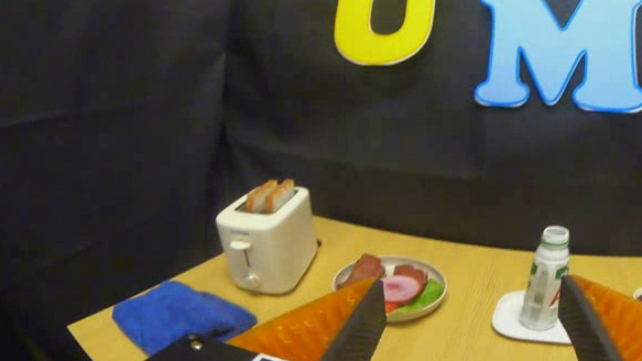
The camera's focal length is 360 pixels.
Would the spot at pixel (x=260, y=91) be more than 80 inches from the camera in this shot? Return JSON.
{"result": false}
Please report the distance between the lens and the spot at pixel (x=445, y=350). Give it in inches. Return JSON.
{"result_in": 17.0}
How far is the spot at pixel (x=292, y=13) from me, looking through this camera, in inches? Return JSON.
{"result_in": 31.4}
What is the direct line distance between the spot at pixel (x=445, y=350) and the spot at pixel (x=338, y=226), in inches? Return JSON.
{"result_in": 19.8}
Say the depth of the spot at pixel (x=338, y=10). Give it in inches. Return JSON.
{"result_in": 28.2}
Tell me the distance between the spot at pixel (x=292, y=13) and the spot at pixel (x=338, y=10). Give it in inches. Return JSON.
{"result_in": 5.6}
Depth of the spot at pixel (x=447, y=45) from the viewer, in inches? Return JSON.
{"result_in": 23.2}
